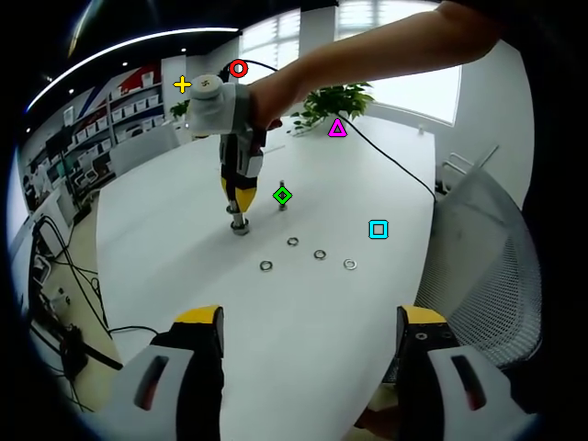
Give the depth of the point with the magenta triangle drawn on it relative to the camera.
38.2 in
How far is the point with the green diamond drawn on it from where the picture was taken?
14.2 in
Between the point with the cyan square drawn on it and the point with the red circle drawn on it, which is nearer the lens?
the point with the cyan square drawn on it
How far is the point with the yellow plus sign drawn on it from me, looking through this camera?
103.7 in
